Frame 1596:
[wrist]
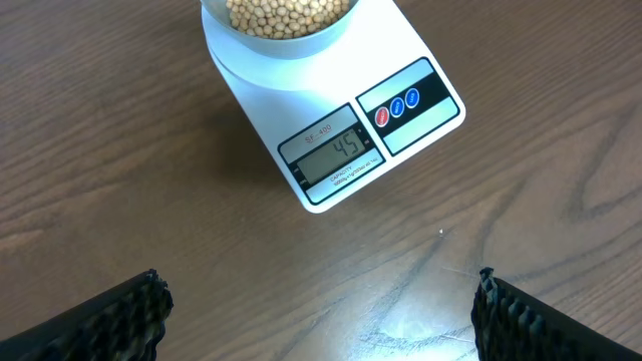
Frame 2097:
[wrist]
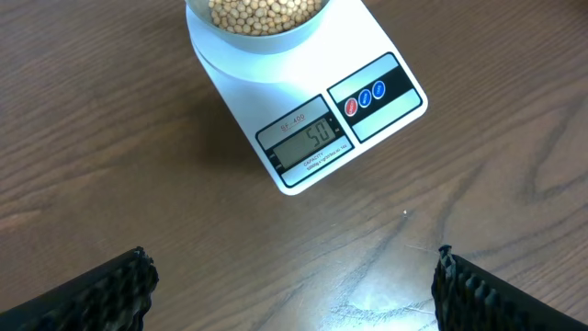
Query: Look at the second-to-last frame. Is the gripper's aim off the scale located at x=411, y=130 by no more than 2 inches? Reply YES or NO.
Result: NO
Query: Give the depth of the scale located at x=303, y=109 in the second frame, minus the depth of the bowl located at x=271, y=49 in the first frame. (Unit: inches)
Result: 1.4 inches
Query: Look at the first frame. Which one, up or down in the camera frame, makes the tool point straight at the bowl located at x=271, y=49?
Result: up
